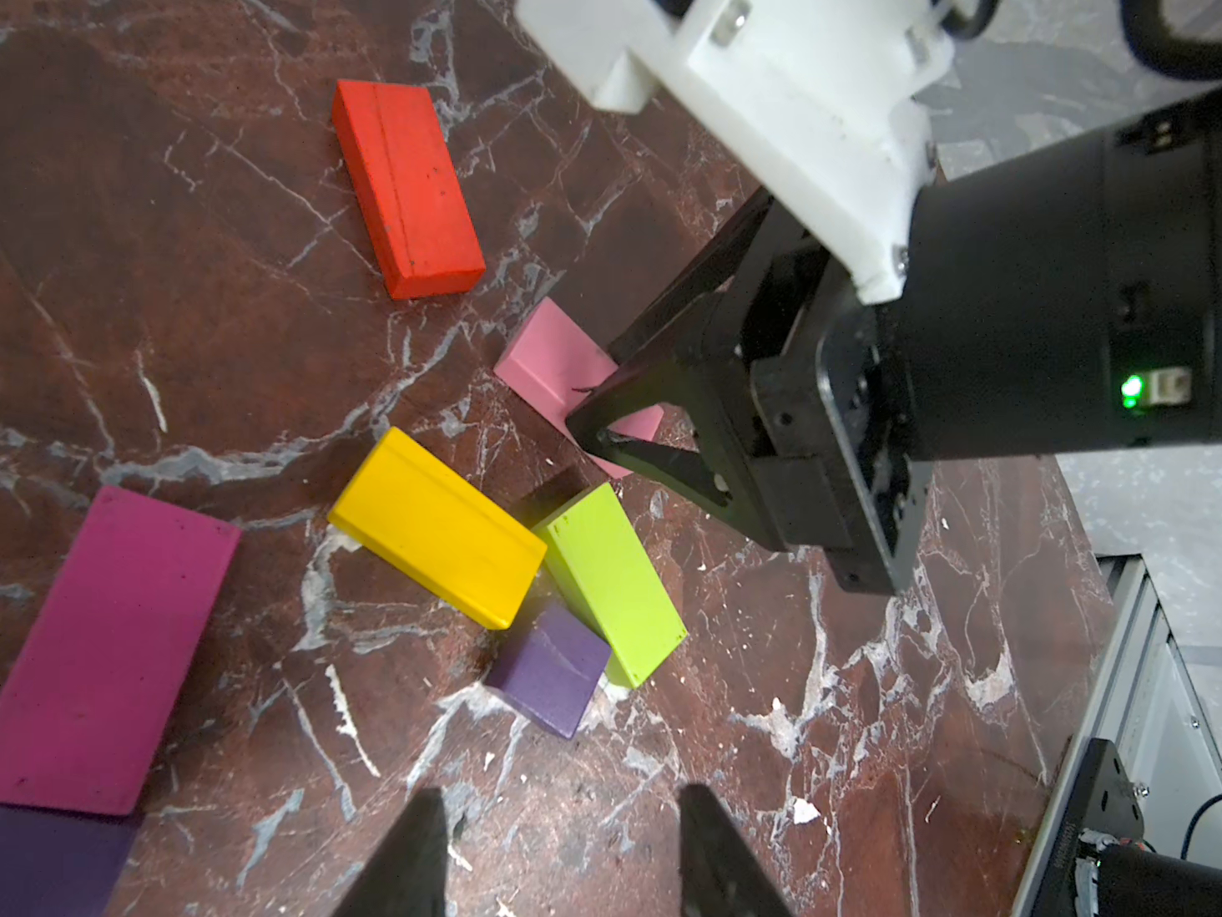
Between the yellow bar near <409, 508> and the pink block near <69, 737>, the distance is 3 inches.
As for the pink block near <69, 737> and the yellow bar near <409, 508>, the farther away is the yellow bar.
